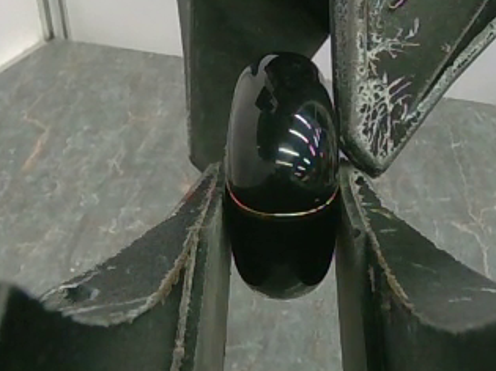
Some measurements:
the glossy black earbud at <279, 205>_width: 22 mm
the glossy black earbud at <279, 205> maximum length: 52 mm
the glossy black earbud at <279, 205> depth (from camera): 119 mm
